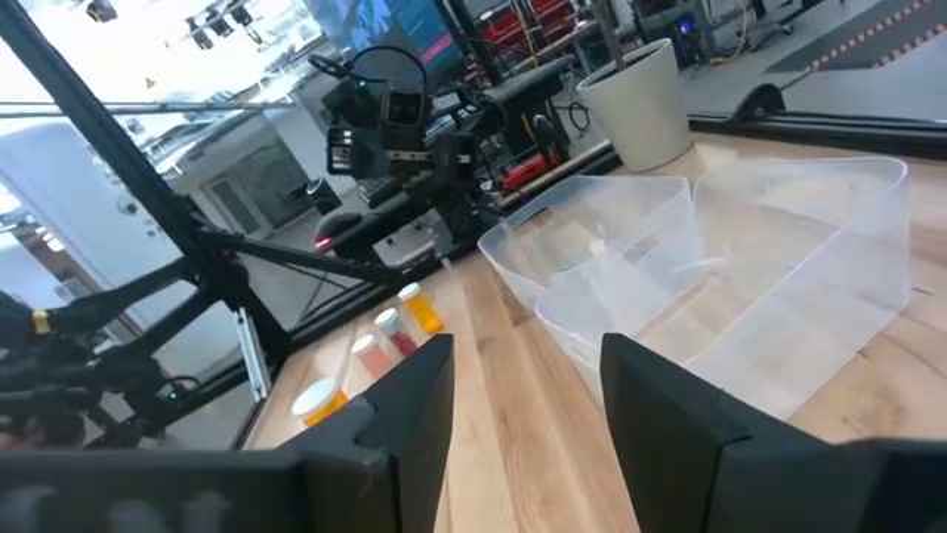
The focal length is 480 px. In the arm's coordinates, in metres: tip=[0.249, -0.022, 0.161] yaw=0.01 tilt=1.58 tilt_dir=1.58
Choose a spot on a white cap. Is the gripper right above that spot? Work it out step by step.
White cap: at (317, 394)
Going straight down, the gripper lands: below the picture
Offset right in the picture ≈ -0.235 m
Offset up in the picture ≈ 0.273 m
Picture right, in the arm's axes = (cos(yaw), sin(yaw)) = (cos(0.01), sin(0.01)) = (1.000, 0.010)
Picture up, in the arm's axes = (-sin(yaw), cos(yaw)) = (-0.010, 1.000)
Move = offset right * picture right + offset up * picture up = -0.235 * (1.000, 0.010) + 0.273 * (-0.010, 1.000) = (-0.238, 0.271) m
Target = tip + move = (0.249, -0.022) + (-0.238, 0.271) = (0.011, 0.249) m
Length of the move = sqrt((-0.238)^2 + 0.271^2) = 0.361 m
Lined up (within 0.02 m)? 0.361 >= 0.02, so no
